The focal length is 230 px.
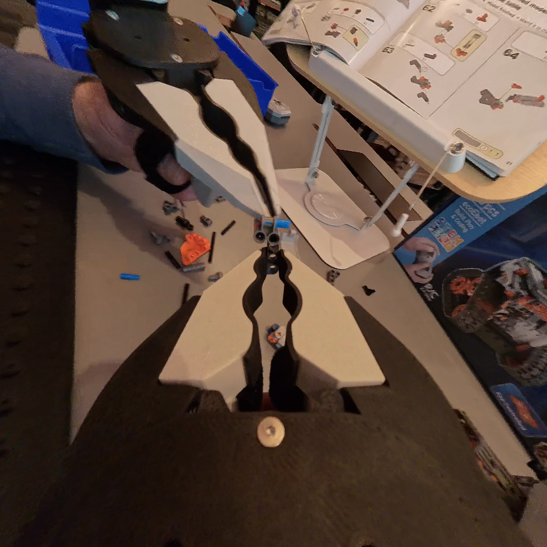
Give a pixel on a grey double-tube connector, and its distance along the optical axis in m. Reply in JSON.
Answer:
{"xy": [266, 235], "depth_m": 0.128}

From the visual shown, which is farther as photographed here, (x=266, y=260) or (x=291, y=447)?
(x=266, y=260)

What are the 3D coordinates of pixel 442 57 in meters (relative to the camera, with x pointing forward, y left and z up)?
(0.233, -0.172, 0.219)

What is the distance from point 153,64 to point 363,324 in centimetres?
18.1

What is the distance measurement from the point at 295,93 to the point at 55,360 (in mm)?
896

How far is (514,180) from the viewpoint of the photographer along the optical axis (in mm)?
218

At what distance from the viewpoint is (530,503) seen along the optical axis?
14.0cm

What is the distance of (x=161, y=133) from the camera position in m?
0.12

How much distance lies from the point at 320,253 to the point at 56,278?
291 millimetres

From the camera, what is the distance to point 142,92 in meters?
0.13

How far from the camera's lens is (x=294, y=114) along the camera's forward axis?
0.62 m

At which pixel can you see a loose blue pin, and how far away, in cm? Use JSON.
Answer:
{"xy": [129, 276], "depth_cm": 22.4}

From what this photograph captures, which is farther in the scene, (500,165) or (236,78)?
(500,165)

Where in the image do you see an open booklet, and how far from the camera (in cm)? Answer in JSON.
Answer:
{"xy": [429, 59], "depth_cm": 23.5}

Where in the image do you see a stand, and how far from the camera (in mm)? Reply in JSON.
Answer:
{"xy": [334, 213], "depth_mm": 392}

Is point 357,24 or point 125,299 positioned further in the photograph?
point 357,24

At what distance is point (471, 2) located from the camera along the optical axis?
23.4 cm

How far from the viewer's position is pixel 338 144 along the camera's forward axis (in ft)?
1.99

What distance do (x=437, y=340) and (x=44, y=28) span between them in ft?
2.36

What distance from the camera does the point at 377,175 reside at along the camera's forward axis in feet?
1.89

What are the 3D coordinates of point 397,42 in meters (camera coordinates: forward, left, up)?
(0.244, -0.132, 0.246)
